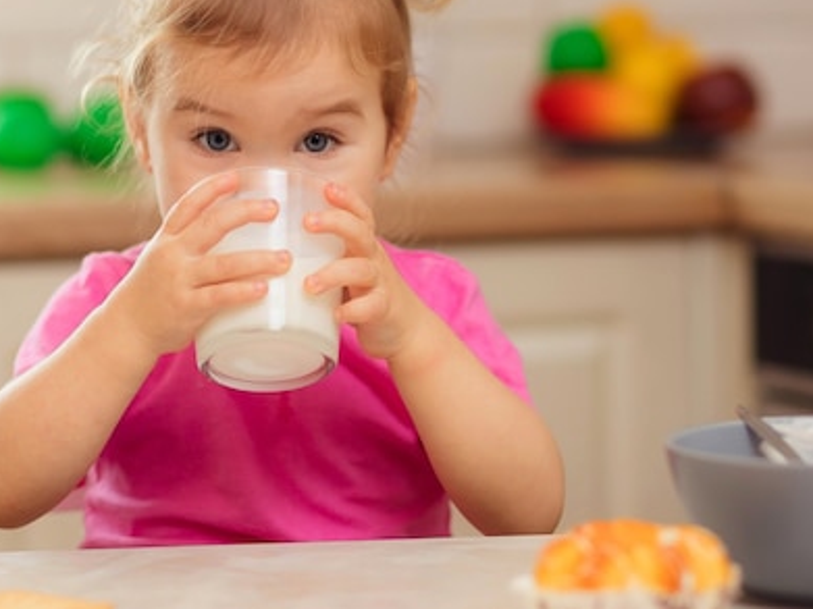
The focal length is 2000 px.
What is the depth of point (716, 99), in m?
2.535
